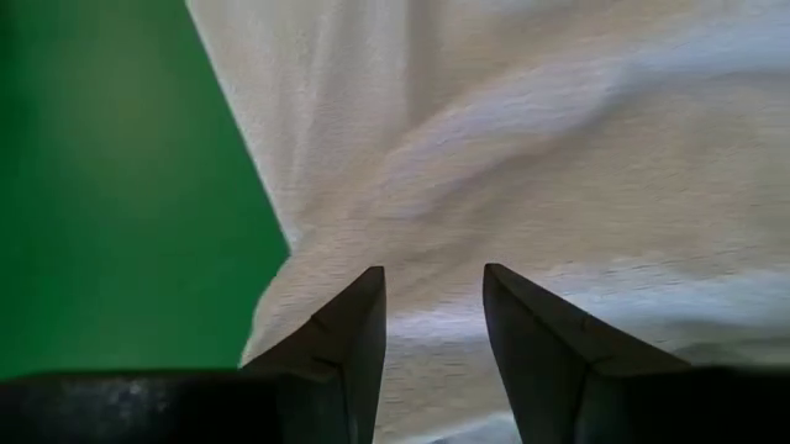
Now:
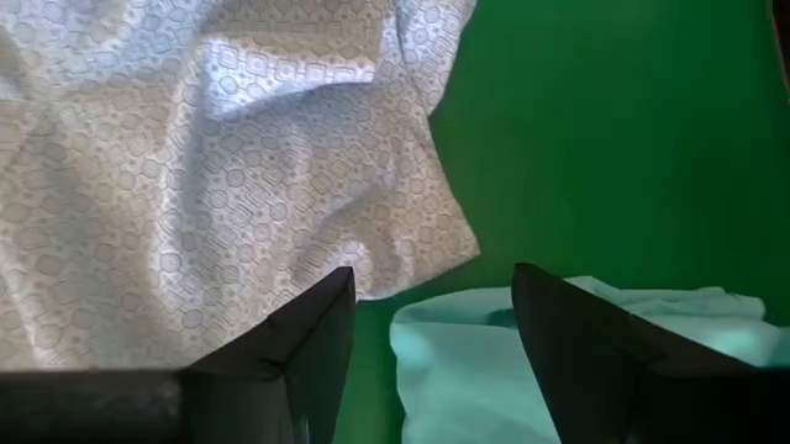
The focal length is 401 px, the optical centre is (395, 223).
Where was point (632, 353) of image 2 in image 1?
on the gripper
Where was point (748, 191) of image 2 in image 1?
out of view
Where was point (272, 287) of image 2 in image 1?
hidden
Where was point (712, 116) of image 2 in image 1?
out of view
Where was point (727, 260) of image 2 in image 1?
out of view
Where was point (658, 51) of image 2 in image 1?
out of view
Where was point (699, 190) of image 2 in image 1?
out of view
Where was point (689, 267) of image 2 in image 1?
out of view
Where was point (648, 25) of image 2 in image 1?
out of view
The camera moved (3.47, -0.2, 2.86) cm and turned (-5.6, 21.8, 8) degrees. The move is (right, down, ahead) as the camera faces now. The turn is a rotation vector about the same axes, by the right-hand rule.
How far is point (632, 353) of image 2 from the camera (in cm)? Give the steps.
In image 1: it moves with the camera, so can't triangulate
Estimated depth ≈ 6.3 cm
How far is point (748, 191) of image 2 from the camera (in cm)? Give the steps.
In image 1: out of view, so can't triangulate
Estimated depth ≈ 23.5 cm
